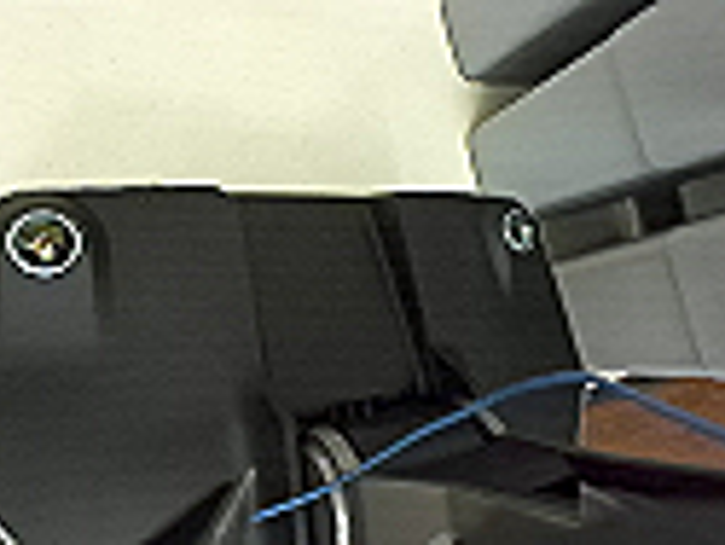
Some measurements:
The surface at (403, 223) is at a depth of 607 millimeters.
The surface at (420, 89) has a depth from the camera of 1057 millimeters.
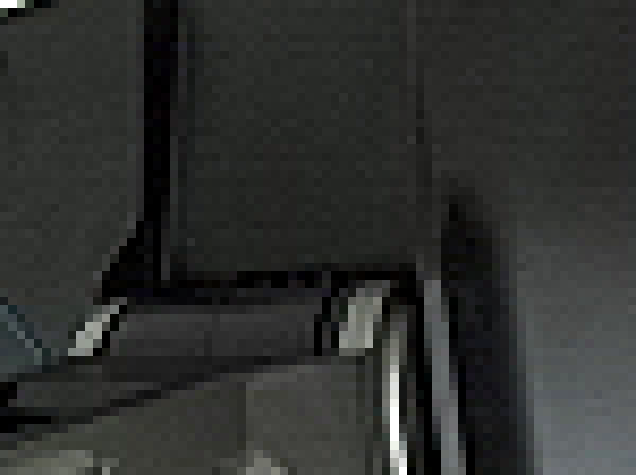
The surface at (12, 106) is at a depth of 555 millimeters.
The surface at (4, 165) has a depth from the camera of 552 millimeters.
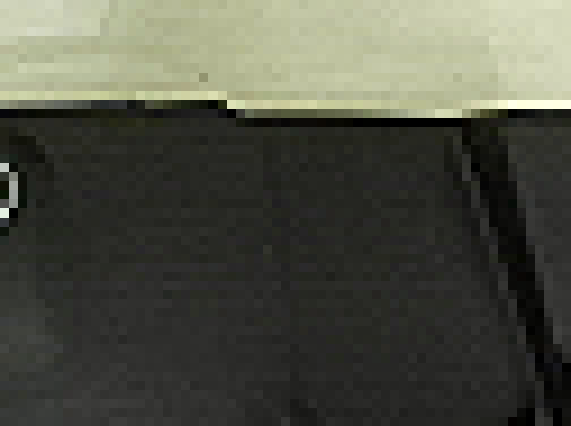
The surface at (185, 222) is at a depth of 496 millimeters.
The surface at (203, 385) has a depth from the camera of 471 millimeters.
